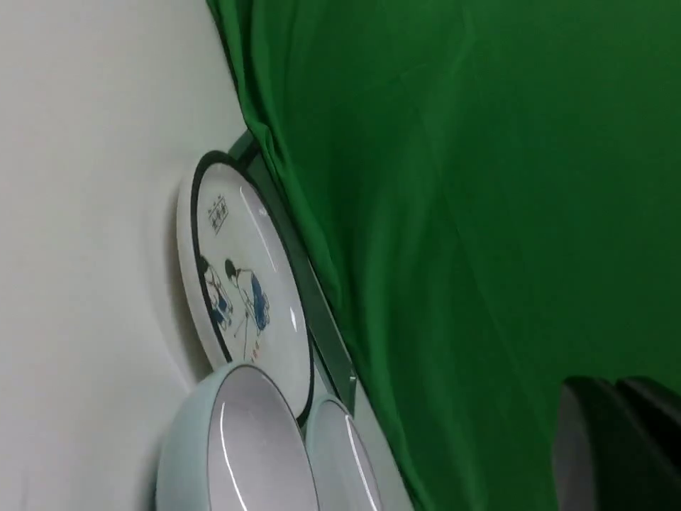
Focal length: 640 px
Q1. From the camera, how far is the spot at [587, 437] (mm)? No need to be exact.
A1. Seen from the camera, the spot at [587, 437] lies at a depth of 97 millimetres.

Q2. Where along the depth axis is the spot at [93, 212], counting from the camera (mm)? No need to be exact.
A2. The spot at [93, 212] appears at a camera distance of 328 millimetres.

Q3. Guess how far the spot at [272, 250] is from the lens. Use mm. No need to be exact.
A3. In this image, the depth of the spot at [272, 250] is roughly 521 millimetres.

